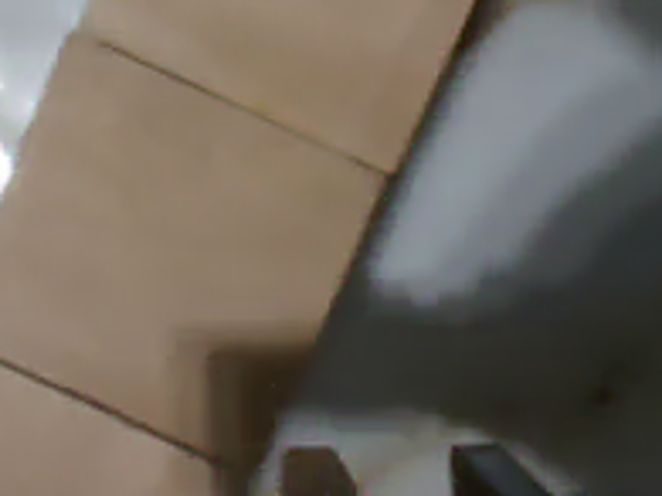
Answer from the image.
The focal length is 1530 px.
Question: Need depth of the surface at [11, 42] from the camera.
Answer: 31.5 cm

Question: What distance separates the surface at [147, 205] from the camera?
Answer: 26.3 cm

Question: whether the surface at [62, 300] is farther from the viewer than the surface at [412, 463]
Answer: No

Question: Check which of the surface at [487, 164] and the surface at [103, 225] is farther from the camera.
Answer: The surface at [487, 164]

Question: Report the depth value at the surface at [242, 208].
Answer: 26.4 cm

